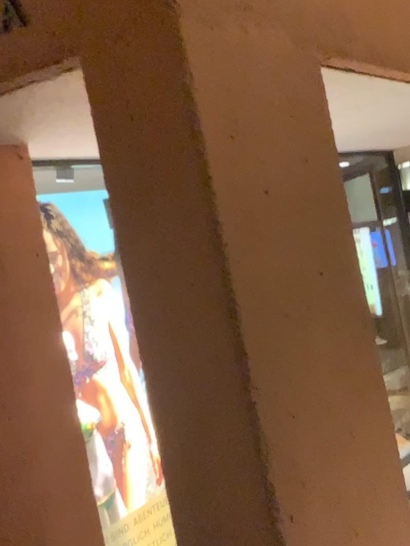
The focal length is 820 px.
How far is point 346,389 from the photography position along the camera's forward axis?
2167 millimetres

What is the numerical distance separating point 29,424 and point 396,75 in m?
1.85

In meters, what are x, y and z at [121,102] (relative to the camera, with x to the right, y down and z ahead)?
(-0.19, -0.38, 1.84)

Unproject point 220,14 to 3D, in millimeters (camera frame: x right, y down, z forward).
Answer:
(37, -618, 1943)

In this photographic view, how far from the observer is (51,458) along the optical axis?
2.91 m

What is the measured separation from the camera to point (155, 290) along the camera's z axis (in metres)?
1.88

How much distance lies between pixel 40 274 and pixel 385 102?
1986 mm

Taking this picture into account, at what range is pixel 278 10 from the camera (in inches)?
86.9

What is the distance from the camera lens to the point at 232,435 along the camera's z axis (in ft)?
6.00

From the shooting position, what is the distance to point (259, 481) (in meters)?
1.80

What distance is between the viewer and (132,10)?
1.80 m

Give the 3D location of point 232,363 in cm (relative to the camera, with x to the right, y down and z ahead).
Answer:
(6, 20, 181)

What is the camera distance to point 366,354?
7.50ft

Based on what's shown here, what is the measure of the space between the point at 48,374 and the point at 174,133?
1.42 m

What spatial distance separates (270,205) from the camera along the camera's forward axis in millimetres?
1993
